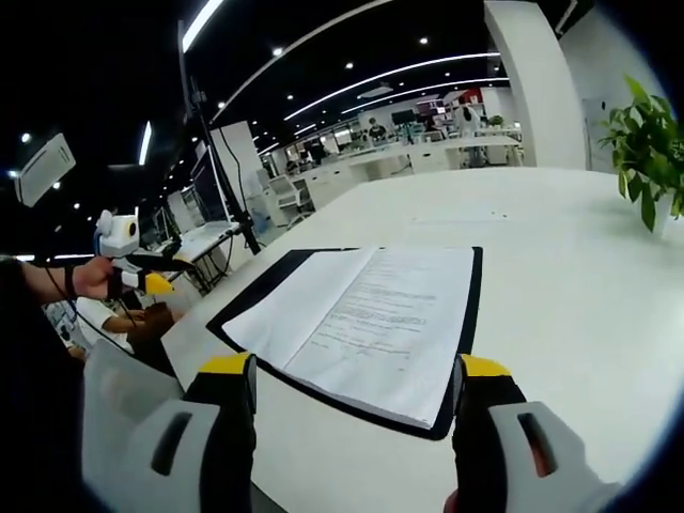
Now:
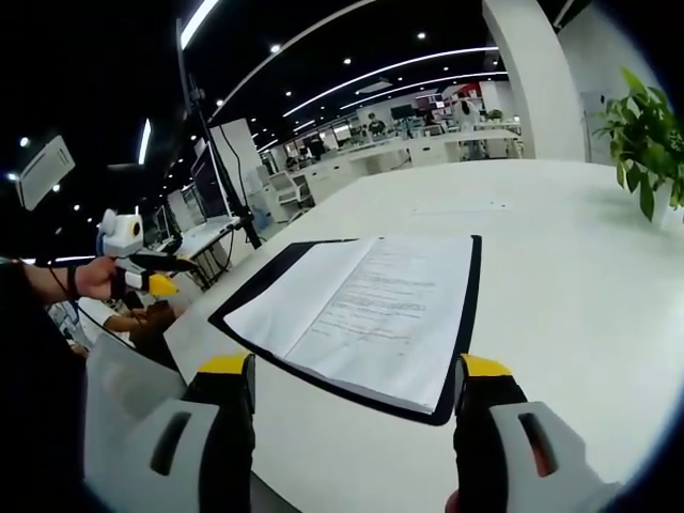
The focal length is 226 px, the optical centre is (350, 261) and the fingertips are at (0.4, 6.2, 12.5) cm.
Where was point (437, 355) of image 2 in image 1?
[437, 369]
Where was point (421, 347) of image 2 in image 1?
[422, 362]
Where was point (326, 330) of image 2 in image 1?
[325, 343]
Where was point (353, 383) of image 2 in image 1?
[352, 397]
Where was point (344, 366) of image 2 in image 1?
[343, 379]
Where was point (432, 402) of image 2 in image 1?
[431, 417]
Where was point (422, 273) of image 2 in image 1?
[423, 285]
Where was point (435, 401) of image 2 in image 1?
[434, 415]
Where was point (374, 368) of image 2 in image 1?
[374, 382]
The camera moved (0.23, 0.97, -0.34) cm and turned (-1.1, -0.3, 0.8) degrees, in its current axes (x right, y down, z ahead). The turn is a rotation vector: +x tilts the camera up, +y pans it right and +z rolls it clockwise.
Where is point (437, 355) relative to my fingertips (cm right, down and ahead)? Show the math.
In image 1: (437, 369)
Lens distortion: too large to triangulate
Estimated depth ≈ 19.4 cm
Right of the camera ≈ 8.4 cm
Down from the camera ≈ 9.1 cm
Offset = (right, down, depth) − fingertips = (8.4, 9.1, 19.4) − (0.4, 6.2, 12.5) = (8.0, 2.9, 6.9) cm
If I closed now, would that point be between the fingertips? no
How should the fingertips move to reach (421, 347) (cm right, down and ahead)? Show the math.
In image 1: (422, 362)
Lens distortion: too large to triangulate
Estimated depth ≈ 20.7 cm
Right of the camera ≈ 7.1 cm
Down from the camera ≈ 8.7 cm
Offset = (right, down, depth) − fingertips = (7.1, 8.7, 20.7) − (0.4, 6.2, 12.5) = (6.7, 2.5, 8.2) cm
If I closed now, would that point be between the fingertips? no
